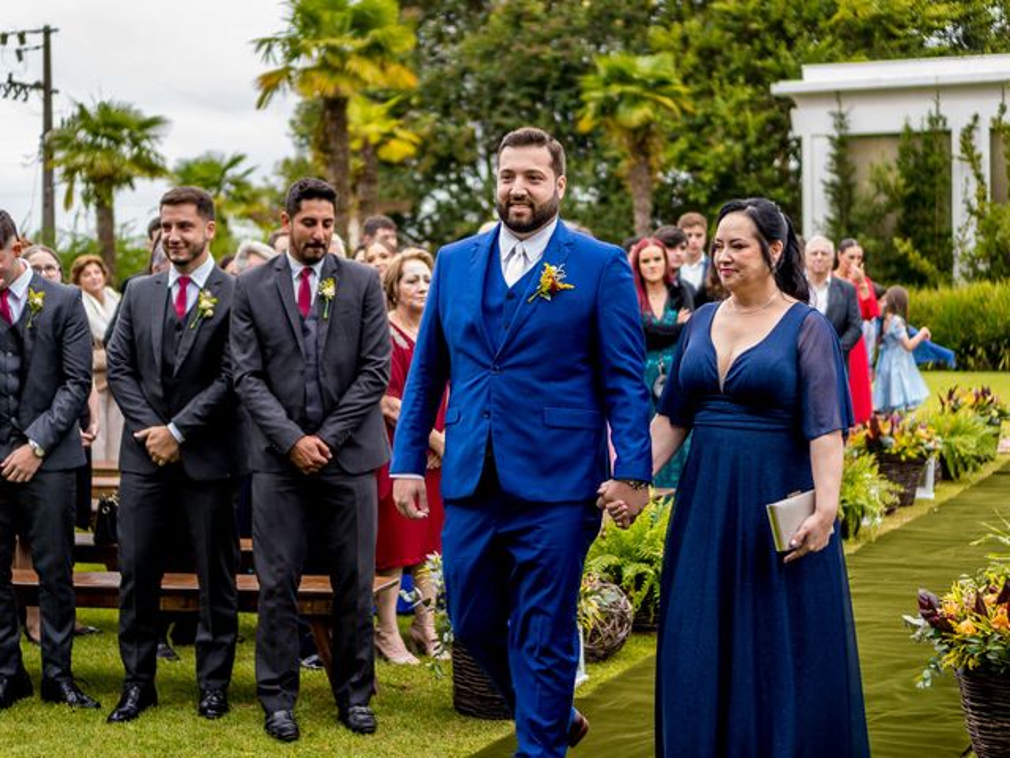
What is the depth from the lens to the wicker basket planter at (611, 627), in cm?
810.2
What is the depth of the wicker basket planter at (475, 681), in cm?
707.4
